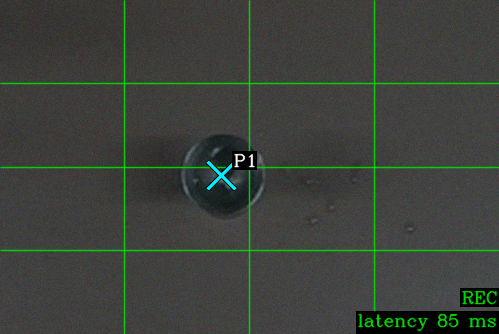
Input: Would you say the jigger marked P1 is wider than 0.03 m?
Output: yep
